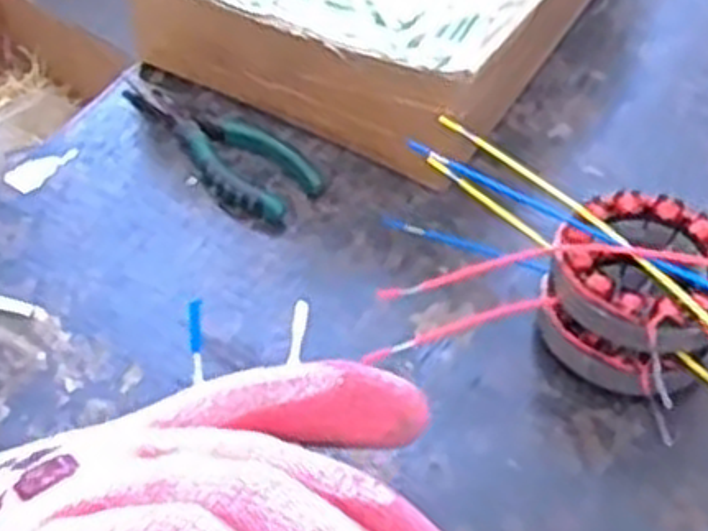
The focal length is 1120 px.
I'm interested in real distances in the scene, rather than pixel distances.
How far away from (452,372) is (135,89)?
0.282m

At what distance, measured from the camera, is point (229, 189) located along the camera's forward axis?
0.664 metres

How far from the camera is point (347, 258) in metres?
0.643

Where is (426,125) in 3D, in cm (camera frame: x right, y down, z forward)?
(4.0, -8.0, 64.8)

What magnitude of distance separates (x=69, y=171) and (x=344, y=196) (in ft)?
0.554

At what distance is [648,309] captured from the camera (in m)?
0.554

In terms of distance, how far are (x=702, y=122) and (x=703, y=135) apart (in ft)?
0.037

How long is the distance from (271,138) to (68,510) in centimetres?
49.1

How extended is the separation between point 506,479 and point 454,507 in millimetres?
31

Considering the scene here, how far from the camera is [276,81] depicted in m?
0.687

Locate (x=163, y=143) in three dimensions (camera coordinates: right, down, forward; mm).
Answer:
(-119, -76, 692)

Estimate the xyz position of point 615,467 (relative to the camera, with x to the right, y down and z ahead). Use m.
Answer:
(0.121, 0.094, 0.566)

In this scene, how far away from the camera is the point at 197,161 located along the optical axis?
0.676 m

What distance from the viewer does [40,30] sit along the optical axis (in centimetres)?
129.6

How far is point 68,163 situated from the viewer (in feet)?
2.224

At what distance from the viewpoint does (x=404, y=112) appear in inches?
25.64

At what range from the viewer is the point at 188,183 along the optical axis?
26.40 inches
